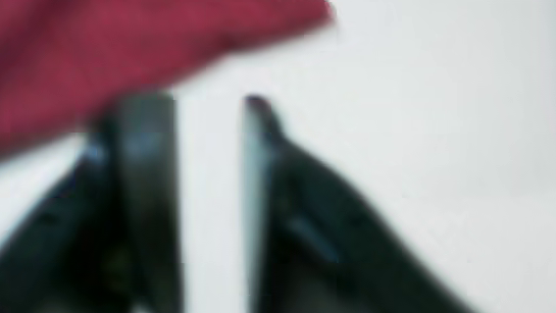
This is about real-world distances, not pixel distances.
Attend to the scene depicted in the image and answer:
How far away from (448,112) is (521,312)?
0.09 meters

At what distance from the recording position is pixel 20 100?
20.6 centimetres

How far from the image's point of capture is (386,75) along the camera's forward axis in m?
0.25

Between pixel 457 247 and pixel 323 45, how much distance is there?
0.332 feet

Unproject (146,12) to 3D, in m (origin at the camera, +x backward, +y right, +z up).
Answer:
(-0.233, -0.056, 0.061)

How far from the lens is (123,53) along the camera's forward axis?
0.733ft

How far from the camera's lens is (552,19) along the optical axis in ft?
0.97

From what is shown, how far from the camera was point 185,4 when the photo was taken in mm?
239

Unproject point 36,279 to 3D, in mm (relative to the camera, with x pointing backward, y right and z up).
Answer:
(-66, -30, -15)

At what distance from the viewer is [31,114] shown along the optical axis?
8.08 inches

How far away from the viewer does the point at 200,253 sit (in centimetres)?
20.4

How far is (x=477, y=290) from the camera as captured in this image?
23.4cm

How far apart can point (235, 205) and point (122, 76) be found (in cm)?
6.8

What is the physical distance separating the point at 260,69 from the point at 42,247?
17.2 centimetres

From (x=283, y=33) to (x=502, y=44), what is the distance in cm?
10.9

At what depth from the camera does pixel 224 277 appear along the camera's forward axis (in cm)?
20.4

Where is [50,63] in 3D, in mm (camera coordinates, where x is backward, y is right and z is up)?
(-214, -91, 37)
